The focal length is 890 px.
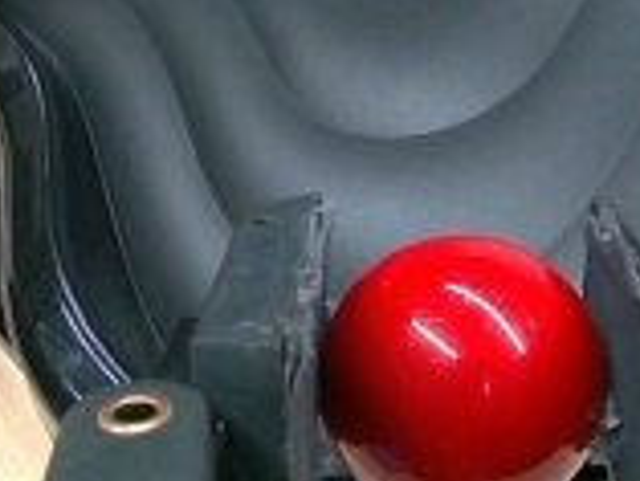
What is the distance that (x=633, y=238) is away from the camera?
0.091m

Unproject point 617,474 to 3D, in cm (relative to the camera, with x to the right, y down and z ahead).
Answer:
(3.1, 2.4, 9.0)

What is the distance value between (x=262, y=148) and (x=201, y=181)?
0.013 m

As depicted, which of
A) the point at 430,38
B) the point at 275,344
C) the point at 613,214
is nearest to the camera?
the point at 275,344

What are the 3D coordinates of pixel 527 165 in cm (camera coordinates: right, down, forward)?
(3.5, -1.3, 14.7)

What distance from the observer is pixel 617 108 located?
0.142m

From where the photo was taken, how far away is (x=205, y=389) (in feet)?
0.246

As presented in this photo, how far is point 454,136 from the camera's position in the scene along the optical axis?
0.153 metres

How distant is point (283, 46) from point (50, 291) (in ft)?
0.216

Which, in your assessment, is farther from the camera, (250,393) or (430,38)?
(430,38)

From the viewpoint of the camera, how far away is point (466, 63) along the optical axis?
0.510 feet

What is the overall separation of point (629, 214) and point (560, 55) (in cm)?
6.0

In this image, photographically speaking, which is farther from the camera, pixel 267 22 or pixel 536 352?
pixel 267 22

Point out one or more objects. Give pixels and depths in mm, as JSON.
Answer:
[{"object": "red ball", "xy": [462, 372], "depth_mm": 86}]

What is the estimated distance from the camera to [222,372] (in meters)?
0.075

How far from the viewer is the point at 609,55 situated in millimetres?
145

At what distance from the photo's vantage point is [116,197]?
0.532 feet
